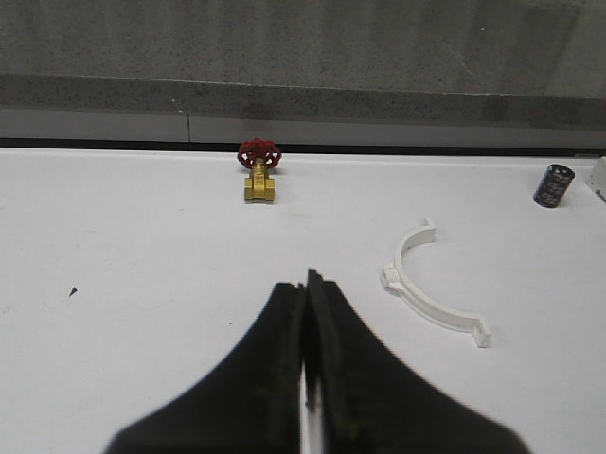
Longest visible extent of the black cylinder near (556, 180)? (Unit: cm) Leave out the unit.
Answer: 5.0
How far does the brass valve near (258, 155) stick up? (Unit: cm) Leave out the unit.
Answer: 4.0
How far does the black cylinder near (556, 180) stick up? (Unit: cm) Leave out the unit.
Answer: 5.2
